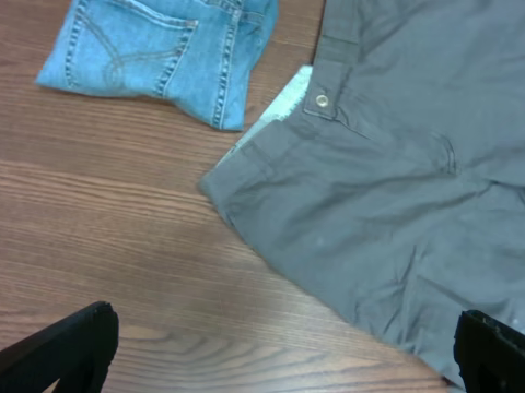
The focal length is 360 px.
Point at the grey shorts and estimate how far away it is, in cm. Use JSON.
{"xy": [395, 194], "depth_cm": 45.1}
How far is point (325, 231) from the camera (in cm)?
43.8
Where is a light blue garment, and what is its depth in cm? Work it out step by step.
Position in the image: (172, 50)
Edges: (64, 20), (252, 65)
Span in the image = √((252 − 64)² + (65 − 20)²) = 193 px
True span ≈ 21.7 cm
Distance = focal length × true span ÷ span in the image = 360 × 21.7 ÷ 193 = 40.5 cm
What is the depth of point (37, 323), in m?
0.399
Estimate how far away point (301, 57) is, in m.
0.461
